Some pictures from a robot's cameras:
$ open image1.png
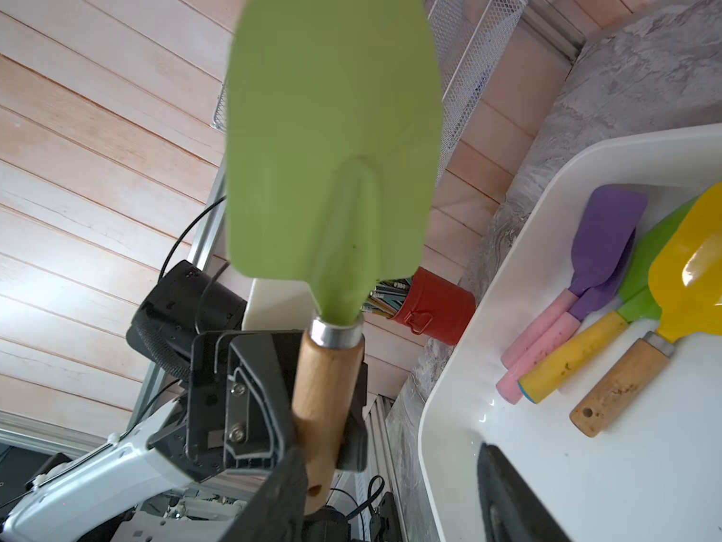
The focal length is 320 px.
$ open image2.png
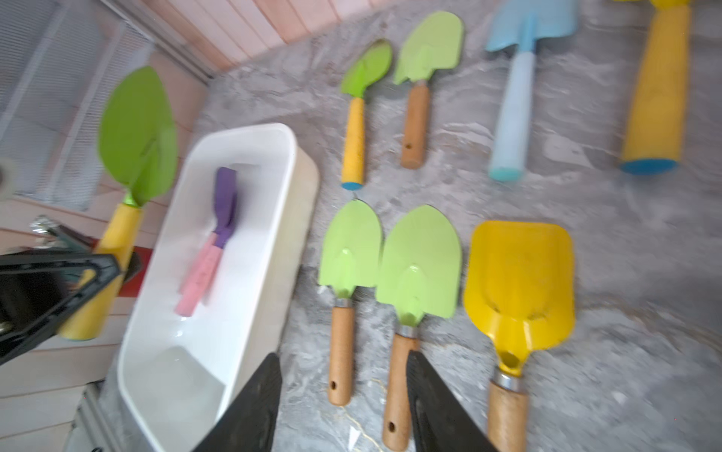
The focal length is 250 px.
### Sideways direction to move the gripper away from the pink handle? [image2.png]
right

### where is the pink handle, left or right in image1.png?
right

